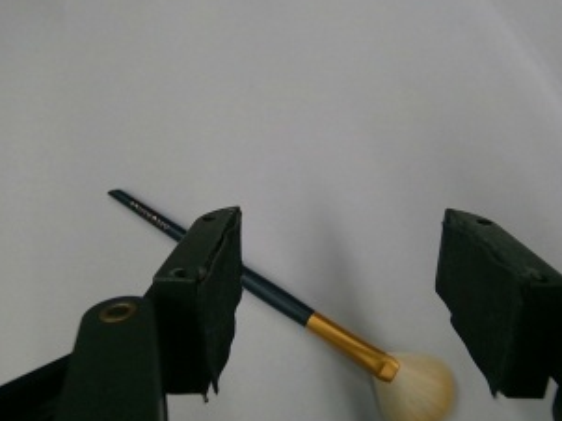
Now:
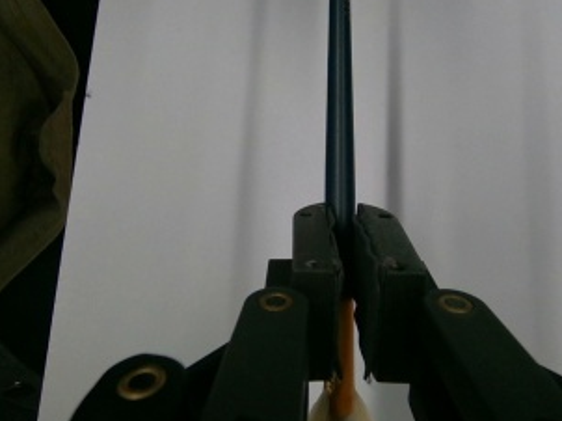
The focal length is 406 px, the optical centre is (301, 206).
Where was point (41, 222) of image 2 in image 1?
out of view
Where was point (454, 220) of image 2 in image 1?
[324, 101]
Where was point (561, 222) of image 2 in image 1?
[420, 67]
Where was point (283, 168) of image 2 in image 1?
[154, 119]
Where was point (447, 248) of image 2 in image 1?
[326, 124]
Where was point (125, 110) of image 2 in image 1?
out of view
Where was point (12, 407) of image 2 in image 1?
out of view
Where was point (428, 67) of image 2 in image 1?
[260, 2]
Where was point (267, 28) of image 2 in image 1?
[112, 24]
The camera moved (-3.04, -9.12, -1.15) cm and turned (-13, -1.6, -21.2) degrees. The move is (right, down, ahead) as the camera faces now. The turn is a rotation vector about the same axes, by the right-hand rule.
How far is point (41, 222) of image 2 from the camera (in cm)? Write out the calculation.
In image 1: out of view, so can't triangulate
Depth ≈ 29.0 cm
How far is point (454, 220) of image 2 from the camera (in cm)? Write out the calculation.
In image 1: (324, 101)
Lens distortion: small
Without the rotation = (324, 101) rotated by (13, 1.6, 21.2) degrees = (395, 16)
Shift in y = 16 - 220 = -204 px
Pixels from centre = 16 - 206 = -190 px
Depth = (focal length · move down - pixels from centre · move ahead) / shift = (406 · (-9.12) - (-190) · (-1.15)) / (-204) = (-3702.72 - 218.5) / (-204) = -3921.22 / (-204) = 19.2 cm
